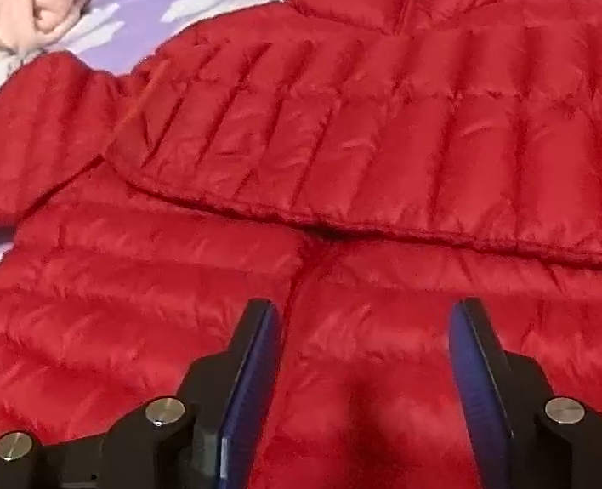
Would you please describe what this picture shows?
A red quilted puffer jacket is spread out, partly folded, over a purple and white patterned surface, with a gripper's open jaws in front of it.
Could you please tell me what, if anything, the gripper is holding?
The gripper's jaws are open and do not appear to be holding anything.
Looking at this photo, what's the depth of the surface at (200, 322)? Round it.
8 inches
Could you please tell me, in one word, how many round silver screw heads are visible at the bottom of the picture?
Three
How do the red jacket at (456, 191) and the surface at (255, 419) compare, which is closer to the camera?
the surface at (255, 419)
